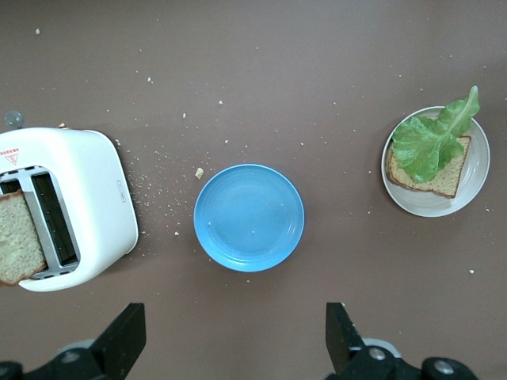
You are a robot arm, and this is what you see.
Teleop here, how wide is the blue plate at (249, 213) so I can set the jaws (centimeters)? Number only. 19.7
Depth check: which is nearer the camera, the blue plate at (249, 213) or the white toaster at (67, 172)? white toaster
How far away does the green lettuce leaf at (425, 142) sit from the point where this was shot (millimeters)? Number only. 518
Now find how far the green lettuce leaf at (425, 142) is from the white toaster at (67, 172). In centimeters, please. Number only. 54.9
